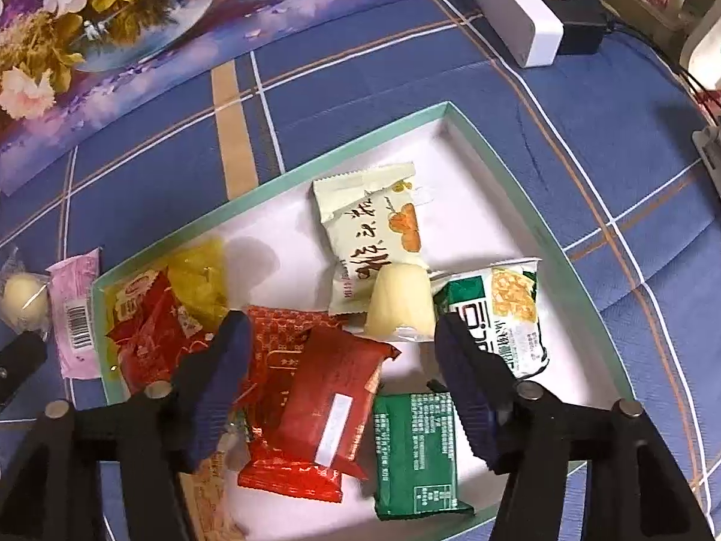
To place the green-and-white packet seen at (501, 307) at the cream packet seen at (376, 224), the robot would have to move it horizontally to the left in the image.
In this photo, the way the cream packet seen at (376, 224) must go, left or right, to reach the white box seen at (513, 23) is right.
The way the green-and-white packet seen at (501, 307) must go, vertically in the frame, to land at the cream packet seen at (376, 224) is up.
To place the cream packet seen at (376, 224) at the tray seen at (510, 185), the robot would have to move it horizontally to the right in the image.
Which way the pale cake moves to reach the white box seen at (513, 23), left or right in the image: right.
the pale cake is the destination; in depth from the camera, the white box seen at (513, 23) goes closer
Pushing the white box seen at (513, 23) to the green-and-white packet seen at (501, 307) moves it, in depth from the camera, closer
